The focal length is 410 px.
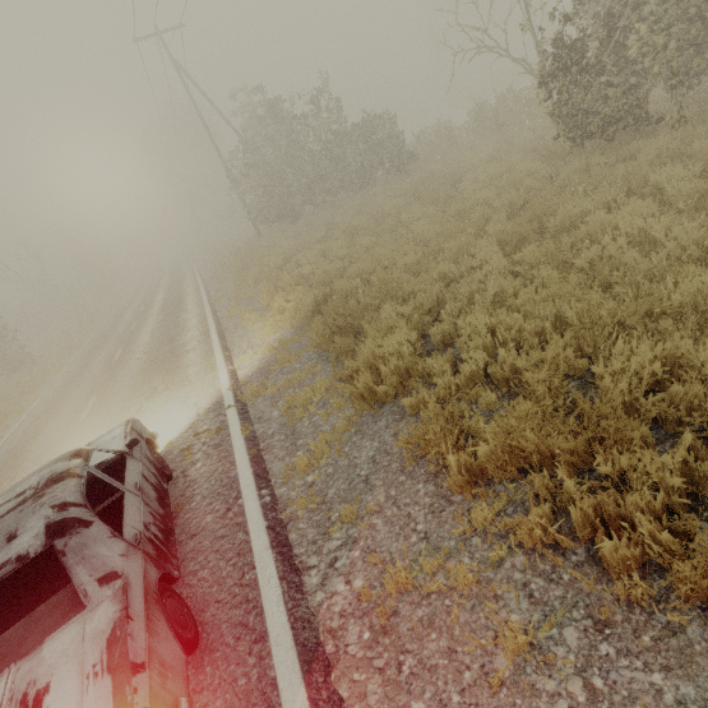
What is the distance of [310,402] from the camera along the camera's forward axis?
19.8 feet

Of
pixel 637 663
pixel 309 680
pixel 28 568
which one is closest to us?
pixel 637 663

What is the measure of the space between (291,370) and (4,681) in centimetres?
532

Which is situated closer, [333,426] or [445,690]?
[445,690]

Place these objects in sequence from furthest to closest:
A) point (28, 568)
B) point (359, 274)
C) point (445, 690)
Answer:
point (359, 274) → point (28, 568) → point (445, 690)

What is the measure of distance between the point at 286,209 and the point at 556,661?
2461 centimetres

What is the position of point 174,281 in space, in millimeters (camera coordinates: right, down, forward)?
(-12862, -5183, 29143)

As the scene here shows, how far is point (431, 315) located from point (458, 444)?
3.13 m

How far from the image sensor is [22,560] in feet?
8.72

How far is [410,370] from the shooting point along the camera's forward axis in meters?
5.22

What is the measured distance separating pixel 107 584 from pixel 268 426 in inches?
131

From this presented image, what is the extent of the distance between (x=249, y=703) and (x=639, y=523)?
9.02 feet

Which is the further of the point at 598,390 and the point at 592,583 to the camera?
the point at 598,390

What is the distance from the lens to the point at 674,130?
8363mm

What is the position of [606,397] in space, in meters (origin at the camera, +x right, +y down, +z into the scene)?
(2.04, 0.35, 3.32)

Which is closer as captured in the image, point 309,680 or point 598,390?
point 309,680

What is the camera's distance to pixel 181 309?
17.3 metres

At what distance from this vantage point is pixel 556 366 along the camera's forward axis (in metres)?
3.83

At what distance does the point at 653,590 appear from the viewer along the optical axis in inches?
93.0

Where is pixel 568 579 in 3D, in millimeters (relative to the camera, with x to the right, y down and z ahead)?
(1371, 1447, 2599)

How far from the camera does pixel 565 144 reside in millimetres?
9174

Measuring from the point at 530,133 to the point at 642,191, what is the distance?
808cm
